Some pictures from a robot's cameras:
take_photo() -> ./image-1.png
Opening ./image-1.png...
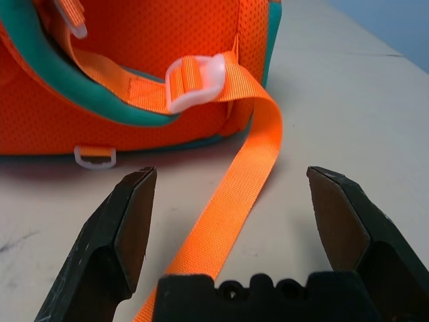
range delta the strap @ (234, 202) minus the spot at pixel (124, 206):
8.7cm
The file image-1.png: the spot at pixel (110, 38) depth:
14.1cm
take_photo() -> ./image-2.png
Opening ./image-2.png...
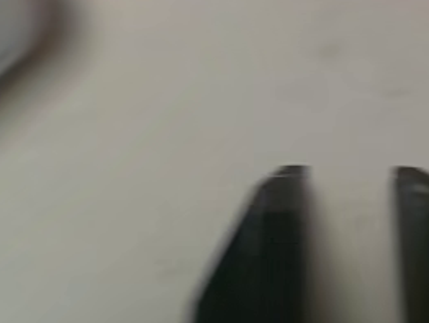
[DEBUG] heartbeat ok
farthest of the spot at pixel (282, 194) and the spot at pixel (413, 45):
The spot at pixel (413, 45)
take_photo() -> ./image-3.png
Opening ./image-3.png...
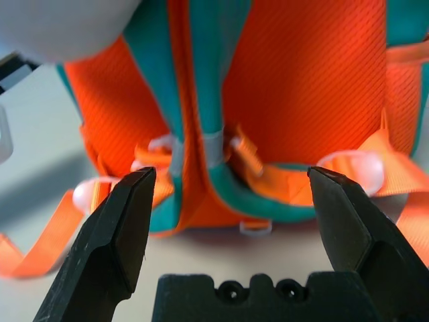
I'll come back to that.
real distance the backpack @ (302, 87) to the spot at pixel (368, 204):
10.0cm
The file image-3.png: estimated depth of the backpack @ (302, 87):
16.7cm
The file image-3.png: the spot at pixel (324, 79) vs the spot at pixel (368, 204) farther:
The spot at pixel (324, 79)
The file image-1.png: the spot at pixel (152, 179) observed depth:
11.8cm
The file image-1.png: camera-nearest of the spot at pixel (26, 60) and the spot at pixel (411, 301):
The spot at pixel (411, 301)
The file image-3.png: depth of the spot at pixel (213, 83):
12.7cm
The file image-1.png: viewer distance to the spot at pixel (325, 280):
6.3cm
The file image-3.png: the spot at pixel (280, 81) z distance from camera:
16.7cm
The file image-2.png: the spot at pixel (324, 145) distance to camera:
14.2cm
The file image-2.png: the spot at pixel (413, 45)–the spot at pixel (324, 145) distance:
3.8cm
